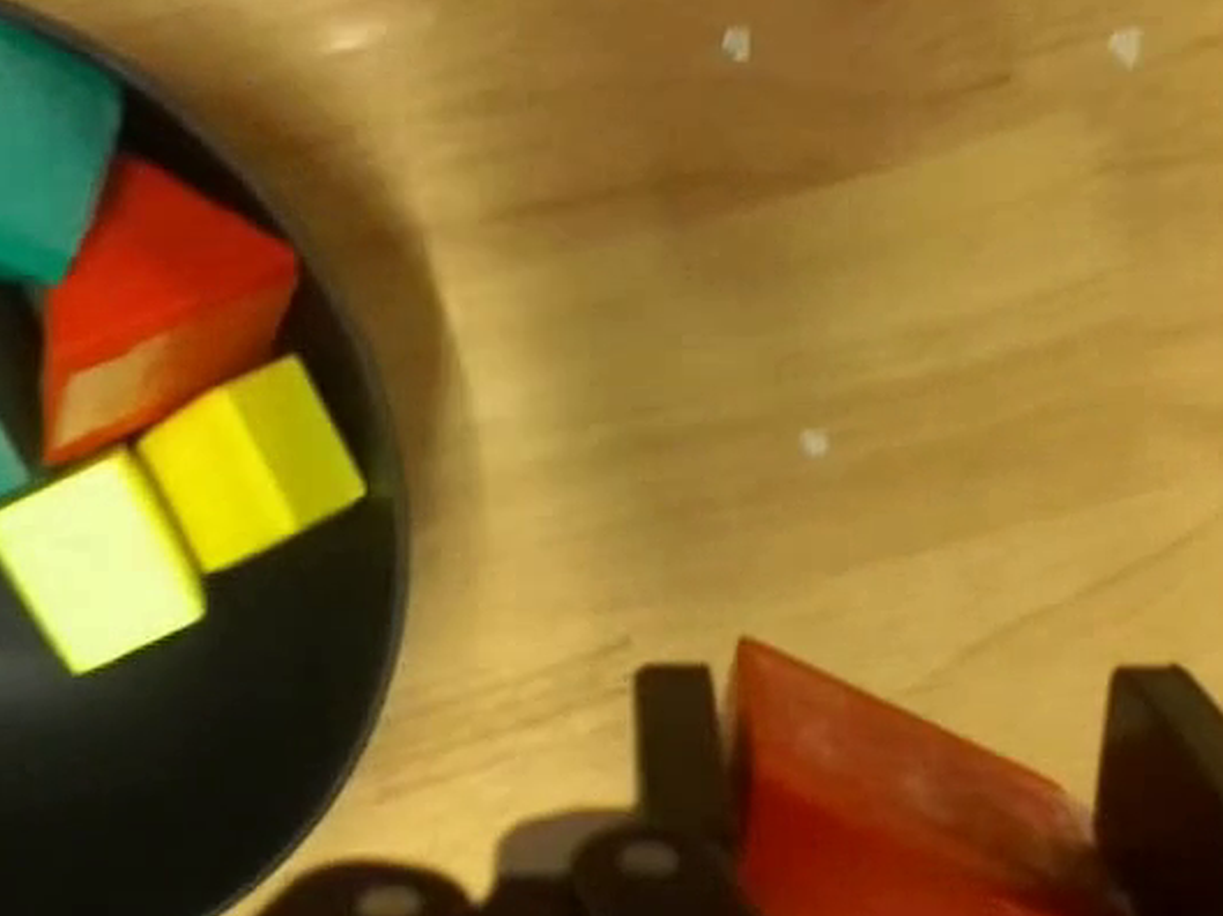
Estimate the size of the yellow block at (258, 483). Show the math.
Physical span ≈ 2.8 cm
Opposite edges: (210, 391), (288, 538)
Apparent span = √((288 − 210)² + (538 − 391)²) = 166 px
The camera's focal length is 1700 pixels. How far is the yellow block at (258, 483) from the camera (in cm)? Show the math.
Depth = focal length × physical span / apparent span = 1700 × 2.8 / 166 = 28.7 cm
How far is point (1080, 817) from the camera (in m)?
0.177
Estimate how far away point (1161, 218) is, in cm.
32.6
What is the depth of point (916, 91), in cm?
31.5
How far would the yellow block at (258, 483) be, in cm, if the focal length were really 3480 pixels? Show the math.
Depth = focal length × physical span / apparent span = 3480 × 2.8 / 166 = 58.7 cm
